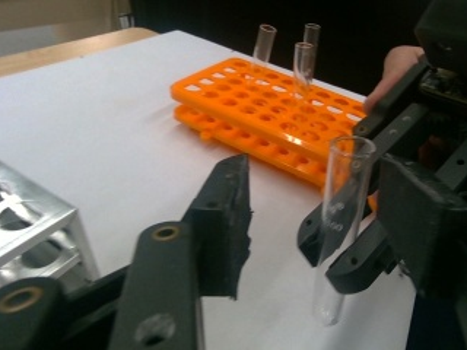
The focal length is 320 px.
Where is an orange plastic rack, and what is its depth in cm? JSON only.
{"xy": [242, 107], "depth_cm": 31.2}
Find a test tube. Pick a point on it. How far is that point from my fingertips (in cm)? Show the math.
Where the fingertips would meet: pixel (311, 180), depth ~ 11.2 cm
Test tube: pixel (348, 165), depth ~ 11.2 cm
Forward = object depth - fingertip depth = 11.2 - 11.2 = 0.0 cm
Right of the fingertips ~ 1.3 cm
Down from the fingertips ~ -0.5 cm
Straight-line distance = sqrt(forward**2 + right**2 + down**2) = sqrt(0.0**2 + 1.3**2 + (-0.5)**2) = 1.4 cm
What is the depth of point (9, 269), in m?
0.15
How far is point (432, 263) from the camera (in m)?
0.07
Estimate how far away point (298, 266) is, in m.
0.24
